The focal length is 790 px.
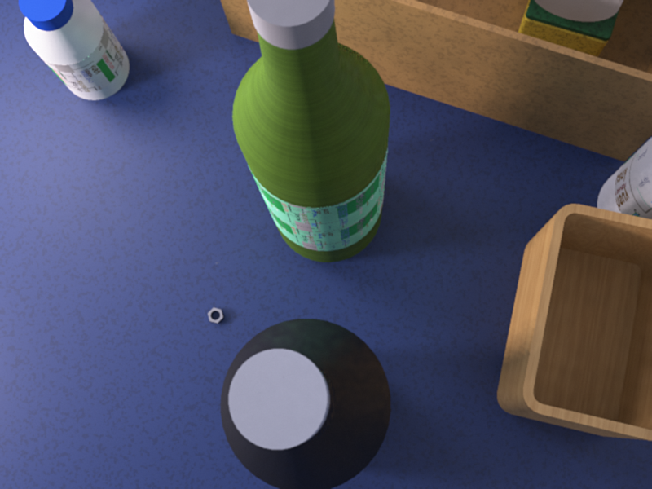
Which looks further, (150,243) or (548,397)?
(150,243)

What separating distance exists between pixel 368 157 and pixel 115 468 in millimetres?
297

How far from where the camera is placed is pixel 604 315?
0.54 m

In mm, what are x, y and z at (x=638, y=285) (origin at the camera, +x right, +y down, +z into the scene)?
(212, 28, 538)

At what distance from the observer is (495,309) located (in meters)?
0.54

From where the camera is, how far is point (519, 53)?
1.537 feet

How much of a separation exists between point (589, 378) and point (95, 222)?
35.8 centimetres

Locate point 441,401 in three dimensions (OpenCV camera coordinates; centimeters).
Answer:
(7.7, 10.5, 53.1)

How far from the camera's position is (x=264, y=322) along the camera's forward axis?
1.798 feet

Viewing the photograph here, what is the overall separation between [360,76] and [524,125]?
0.809 feet

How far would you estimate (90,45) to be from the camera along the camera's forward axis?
52.3 centimetres

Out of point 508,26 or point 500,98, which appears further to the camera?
point 508,26

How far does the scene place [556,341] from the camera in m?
0.53

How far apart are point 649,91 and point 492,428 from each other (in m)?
0.23

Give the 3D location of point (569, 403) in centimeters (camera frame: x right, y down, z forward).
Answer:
(16.1, 10.5, 52.4)

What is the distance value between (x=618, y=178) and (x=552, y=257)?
92 mm

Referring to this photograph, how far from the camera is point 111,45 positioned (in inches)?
21.68

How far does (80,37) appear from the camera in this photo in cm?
51.5

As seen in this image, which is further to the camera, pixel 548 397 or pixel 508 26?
pixel 508 26

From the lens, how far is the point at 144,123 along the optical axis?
58.3cm

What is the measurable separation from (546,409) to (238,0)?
32.9 cm
